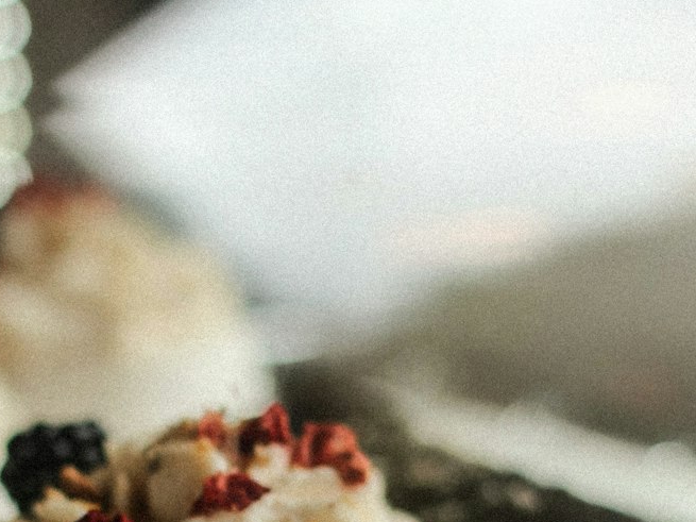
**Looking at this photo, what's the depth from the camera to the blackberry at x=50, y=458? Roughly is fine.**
31 centimetres

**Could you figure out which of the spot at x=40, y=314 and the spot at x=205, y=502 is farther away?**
the spot at x=40, y=314

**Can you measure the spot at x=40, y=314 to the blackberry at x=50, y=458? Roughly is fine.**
16 centimetres

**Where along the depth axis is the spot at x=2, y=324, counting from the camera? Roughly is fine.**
46 centimetres

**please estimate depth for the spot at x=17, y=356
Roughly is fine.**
45 centimetres

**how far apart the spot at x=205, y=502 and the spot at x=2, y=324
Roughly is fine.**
17 centimetres

